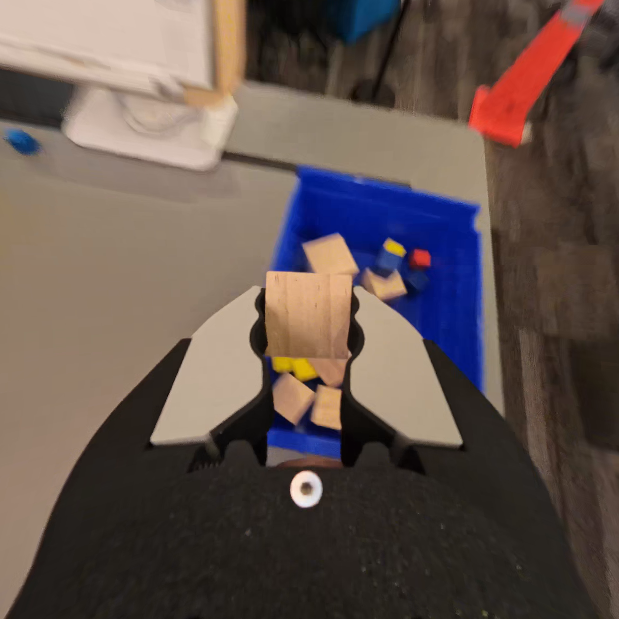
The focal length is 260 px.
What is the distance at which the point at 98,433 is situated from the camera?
6.2 centimetres

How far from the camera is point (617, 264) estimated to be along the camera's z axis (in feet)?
4.090

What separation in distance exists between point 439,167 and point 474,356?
1.153 ft

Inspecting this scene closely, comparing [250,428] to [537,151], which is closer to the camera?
[250,428]

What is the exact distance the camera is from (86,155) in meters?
0.387

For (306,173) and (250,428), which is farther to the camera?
(306,173)

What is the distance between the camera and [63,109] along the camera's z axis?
0.407 meters

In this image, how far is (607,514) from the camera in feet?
3.070

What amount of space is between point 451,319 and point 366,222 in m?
0.160

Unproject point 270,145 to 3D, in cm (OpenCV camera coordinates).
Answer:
(-6.3, -26.8, 42.5)

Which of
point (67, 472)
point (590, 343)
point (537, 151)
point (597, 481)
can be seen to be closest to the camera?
point (67, 472)

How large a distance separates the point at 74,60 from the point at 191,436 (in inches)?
15.93

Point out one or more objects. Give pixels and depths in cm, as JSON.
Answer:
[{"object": "plain wooden cube", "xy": [308, 315], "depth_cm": 11.7}, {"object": "blue box", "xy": [435, 321], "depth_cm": 31.9}, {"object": "red bar", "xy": [529, 77], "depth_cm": 120.8}]

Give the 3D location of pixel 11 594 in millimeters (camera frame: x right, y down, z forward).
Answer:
(-281, 268, 244)

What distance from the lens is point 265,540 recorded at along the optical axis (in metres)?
0.043

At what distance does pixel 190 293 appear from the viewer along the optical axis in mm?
341

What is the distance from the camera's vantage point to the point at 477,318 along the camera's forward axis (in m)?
0.256

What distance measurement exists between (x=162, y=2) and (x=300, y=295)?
1.077ft
